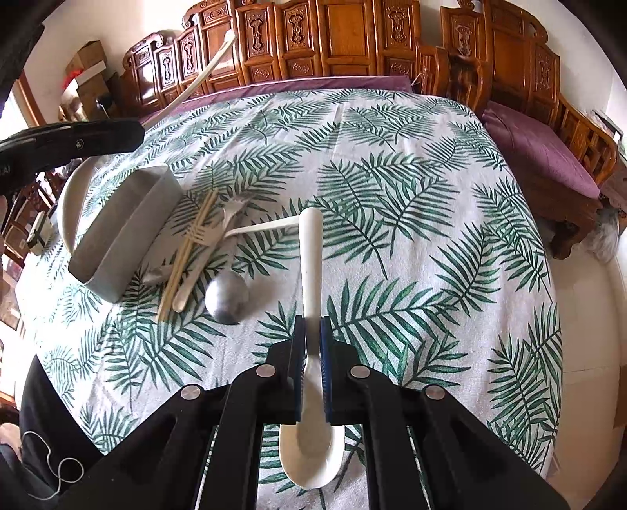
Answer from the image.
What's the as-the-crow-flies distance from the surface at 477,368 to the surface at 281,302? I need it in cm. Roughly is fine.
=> 18 cm
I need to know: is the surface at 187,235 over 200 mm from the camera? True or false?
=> true
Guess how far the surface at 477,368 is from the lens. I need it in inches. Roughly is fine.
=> 6 in
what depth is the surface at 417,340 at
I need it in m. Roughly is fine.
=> 0.17 m
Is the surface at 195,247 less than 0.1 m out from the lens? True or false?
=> false
